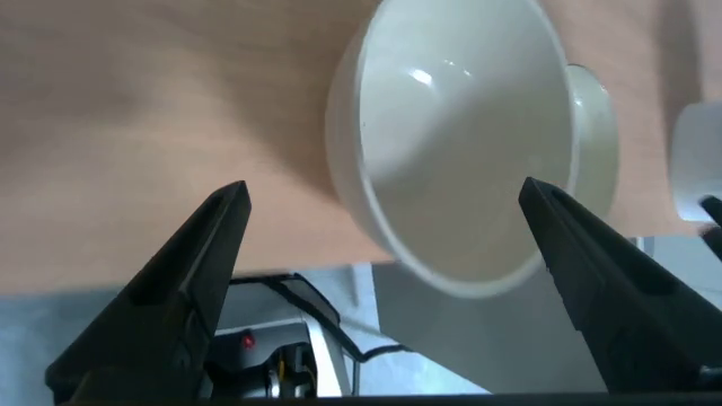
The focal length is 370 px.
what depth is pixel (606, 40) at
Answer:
approx. 29.9 cm
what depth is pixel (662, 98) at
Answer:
approx. 38.3 cm
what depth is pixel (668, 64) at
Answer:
approx. 39.1 cm
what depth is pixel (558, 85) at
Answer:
approx. 20.6 cm
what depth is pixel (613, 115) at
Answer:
approx. 30.1 cm
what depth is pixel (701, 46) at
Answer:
approx. 46.4 cm
